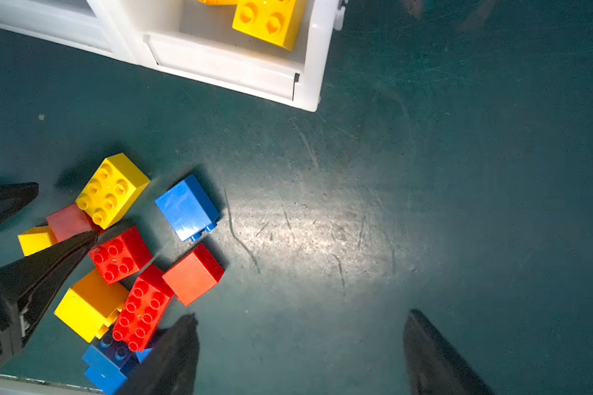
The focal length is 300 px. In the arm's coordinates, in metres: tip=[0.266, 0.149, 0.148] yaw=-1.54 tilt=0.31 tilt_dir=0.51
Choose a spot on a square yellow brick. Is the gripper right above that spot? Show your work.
Square yellow brick: at (92, 302)
Going straight down, the gripper lands at: (318, 203)
Gap right in the image: about -0.182 m
Gap up in the image: about -0.081 m
Image right, in the arm's axes = (cos(yaw), sin(yaw)) = (cos(-1.54), sin(-1.54)) = (0.031, -1.000)
Image up, in the arm's axes = (-sin(yaw), cos(yaw)) = (1.000, 0.031)
Move = gap right * image right + gap up * image up = -0.182 * (0.031, -1.000) + (-0.081) * (1.000, 0.031) = (-0.087, 0.179) m
Goal = tip + move = (0.266, 0.149) + (-0.087, 0.179) = (0.179, 0.328) m
Length of the move = sqrt((-0.087)^2 + 0.179^2) = 0.199 m
Lined up (within 0.02 m)? 0.199 >= 0.02, so no
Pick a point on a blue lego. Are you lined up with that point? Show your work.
Blue lego: at (185, 205)
Going straight down, the gripper lands at: (318, 203)
Gap right in the image: about -0.102 m
Gap up in the image: about -0.003 m
Image right, in the arm's axes = (cos(yaw), sin(yaw)) = (cos(-1.54), sin(-1.54)) = (0.031, -1.000)
Image up, in the arm's axes = (-sin(yaw), cos(yaw)) = (1.000, 0.031)
Move = gap right * image right + gap up * image up = -0.102 * (0.031, -1.000) + (-0.003) * (1.000, 0.031) = (-0.006, 0.102) m
Goal = tip + move = (0.266, 0.149) + (-0.006, 0.102) = (0.260, 0.251) m
Length of the move = sqrt((-0.006)^2 + 0.102^2) = 0.102 m
Lined up (within 0.02 m)? 0.102 >= 0.02, so no
